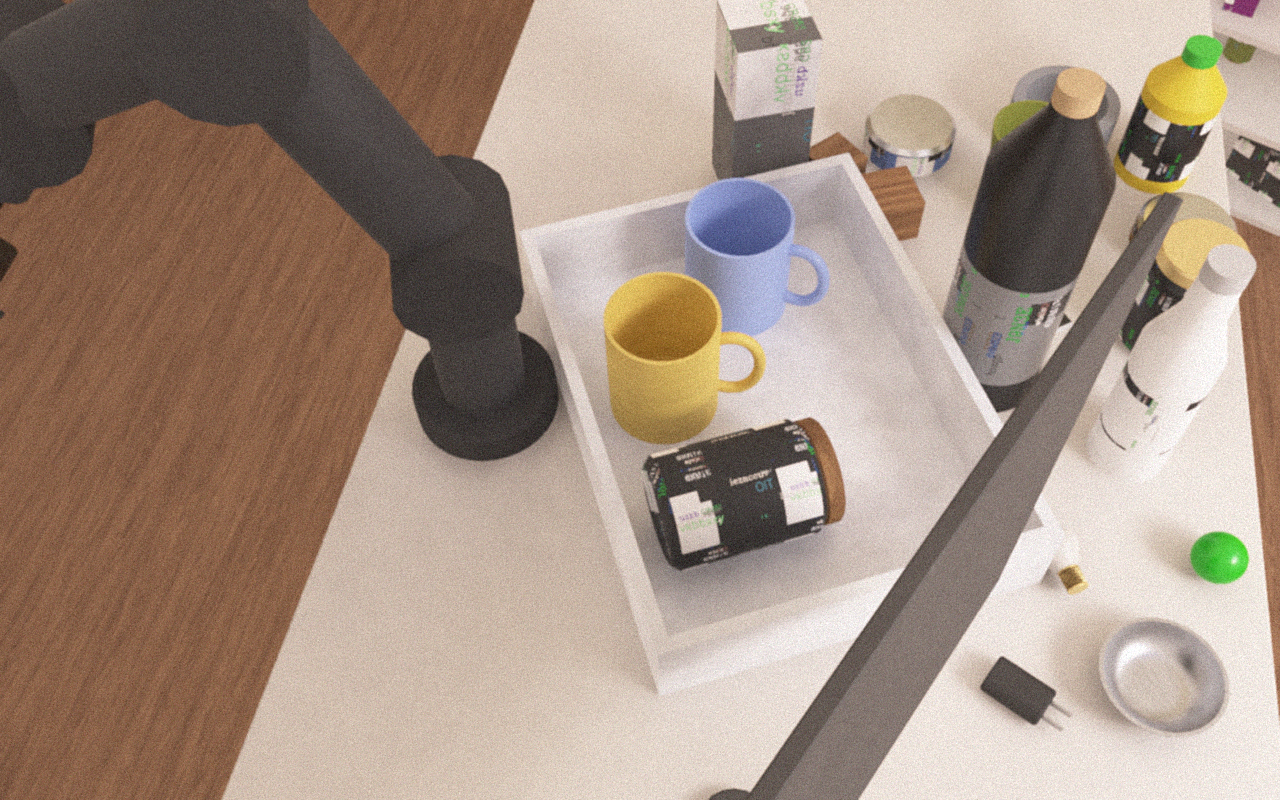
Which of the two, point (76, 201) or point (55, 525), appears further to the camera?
point (76, 201)

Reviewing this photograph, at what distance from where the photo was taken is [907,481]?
37.96 inches

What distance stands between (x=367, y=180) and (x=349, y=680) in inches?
14.54

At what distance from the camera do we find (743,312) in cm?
102.1

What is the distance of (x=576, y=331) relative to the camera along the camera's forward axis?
3.474 feet

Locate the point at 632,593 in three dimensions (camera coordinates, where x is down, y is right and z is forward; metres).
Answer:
(0.139, -0.005, 0.873)

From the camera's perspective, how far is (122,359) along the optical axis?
86.30 inches

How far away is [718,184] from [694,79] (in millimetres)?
275

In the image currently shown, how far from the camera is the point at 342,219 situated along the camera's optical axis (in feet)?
7.785

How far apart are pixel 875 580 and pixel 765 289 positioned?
279mm

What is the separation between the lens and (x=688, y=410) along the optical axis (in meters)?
0.957

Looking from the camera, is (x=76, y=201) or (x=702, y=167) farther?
(x=76, y=201)

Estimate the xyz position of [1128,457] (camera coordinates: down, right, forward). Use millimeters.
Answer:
(44, 377, 935)

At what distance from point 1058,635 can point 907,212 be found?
0.395 m

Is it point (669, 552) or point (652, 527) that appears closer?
point (669, 552)

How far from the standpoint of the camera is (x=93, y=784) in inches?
69.04

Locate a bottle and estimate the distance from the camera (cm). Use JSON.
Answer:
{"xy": [1172, 119], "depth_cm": 106.5}

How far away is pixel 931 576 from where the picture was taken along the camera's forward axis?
40.6 cm
